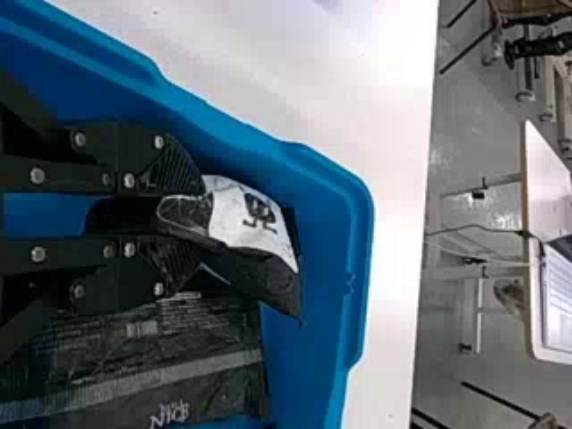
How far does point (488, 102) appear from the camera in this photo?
8.366 ft

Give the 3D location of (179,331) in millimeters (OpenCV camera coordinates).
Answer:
(-56, 63, 214)

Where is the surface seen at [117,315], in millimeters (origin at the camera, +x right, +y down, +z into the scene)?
(-83, 50, 203)

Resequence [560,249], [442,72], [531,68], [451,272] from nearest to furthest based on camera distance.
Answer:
[560,249]
[451,272]
[442,72]
[531,68]

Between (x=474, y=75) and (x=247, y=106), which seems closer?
(x=247, y=106)

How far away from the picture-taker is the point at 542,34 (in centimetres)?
310.1

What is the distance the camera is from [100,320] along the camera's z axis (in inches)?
7.82

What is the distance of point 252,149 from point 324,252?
0.09m

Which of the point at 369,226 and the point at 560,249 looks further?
the point at 560,249

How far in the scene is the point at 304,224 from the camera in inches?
11.30

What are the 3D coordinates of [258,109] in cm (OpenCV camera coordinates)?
(-2.1, -8.3, 31.3)

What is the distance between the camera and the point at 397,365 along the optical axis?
0.39 m

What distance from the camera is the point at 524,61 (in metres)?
2.96

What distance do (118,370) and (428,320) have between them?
1802 millimetres

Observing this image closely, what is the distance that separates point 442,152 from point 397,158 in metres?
1.82

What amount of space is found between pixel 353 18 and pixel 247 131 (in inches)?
10.47

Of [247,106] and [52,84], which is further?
[247,106]

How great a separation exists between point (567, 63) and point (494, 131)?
1.92 meters

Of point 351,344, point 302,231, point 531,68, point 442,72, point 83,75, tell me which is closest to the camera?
point 83,75

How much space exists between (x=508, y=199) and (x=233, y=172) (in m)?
2.89

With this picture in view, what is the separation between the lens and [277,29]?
1.101 ft

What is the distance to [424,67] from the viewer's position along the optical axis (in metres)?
0.49

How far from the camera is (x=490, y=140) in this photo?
250.5 cm
